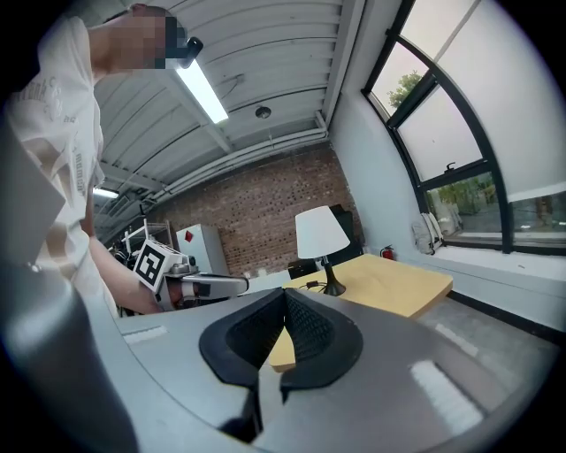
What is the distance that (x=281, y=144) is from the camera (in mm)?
2155

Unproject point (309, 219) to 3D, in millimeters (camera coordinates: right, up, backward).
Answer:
(91, 10, -485)

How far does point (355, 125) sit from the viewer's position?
1.499 m

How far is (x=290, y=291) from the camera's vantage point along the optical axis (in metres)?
0.100

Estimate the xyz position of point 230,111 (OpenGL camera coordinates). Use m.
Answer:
(-0.781, 1.606, -1.526)

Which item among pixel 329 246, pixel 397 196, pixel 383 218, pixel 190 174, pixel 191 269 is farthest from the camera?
pixel 190 174

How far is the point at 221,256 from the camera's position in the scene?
2261mm

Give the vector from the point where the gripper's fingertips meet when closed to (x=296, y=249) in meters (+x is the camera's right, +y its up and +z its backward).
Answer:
(0.227, -0.433, -2.234)

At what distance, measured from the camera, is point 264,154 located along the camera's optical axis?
7.713 feet

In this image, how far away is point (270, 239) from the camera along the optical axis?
2383mm

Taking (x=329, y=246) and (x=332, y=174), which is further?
(x=332, y=174)

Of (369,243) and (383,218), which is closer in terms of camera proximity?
(383,218)

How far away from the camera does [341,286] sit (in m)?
0.509

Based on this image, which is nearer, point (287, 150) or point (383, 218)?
point (383, 218)

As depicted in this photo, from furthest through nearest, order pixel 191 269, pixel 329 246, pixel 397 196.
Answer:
pixel 397 196 → pixel 329 246 → pixel 191 269

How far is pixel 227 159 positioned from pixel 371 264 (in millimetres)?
2473

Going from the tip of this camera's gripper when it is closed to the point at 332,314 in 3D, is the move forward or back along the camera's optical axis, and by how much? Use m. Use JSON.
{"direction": "back", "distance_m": 0.036}

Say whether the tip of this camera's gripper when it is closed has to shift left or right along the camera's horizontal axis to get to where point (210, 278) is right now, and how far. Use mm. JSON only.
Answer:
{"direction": "left", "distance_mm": 118}

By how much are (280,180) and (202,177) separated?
1.546 meters

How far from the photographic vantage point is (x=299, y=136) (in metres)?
2.098

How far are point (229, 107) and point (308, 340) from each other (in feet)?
7.677

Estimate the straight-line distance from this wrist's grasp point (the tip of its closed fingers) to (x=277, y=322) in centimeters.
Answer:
3.0

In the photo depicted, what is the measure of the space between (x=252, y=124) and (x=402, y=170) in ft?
7.628

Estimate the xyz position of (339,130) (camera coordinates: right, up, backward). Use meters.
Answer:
(0.951, 1.602, -1.954)

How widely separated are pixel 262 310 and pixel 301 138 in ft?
8.509

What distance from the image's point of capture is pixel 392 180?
1274mm

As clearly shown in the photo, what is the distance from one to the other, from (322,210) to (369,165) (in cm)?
169.3
